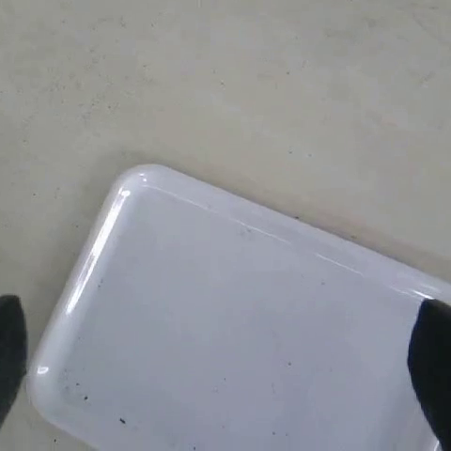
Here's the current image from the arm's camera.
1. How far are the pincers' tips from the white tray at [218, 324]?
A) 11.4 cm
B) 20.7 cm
B)
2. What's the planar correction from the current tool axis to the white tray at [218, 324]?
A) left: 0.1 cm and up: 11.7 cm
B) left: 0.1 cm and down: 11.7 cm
B)
